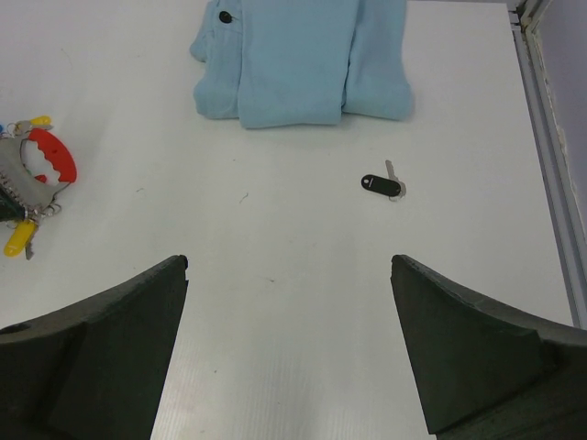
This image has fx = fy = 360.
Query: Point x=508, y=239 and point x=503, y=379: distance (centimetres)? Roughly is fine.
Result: About 39 cm.
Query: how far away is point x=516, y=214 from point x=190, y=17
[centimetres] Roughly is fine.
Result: About 57 cm.
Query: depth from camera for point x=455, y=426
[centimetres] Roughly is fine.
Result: About 9 cm.
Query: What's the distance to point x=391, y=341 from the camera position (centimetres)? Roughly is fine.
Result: About 36 cm.
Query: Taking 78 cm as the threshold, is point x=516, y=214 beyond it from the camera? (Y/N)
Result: N.
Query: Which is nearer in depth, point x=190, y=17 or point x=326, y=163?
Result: Point x=326, y=163.
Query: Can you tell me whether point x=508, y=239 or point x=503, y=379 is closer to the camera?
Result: Point x=503, y=379.
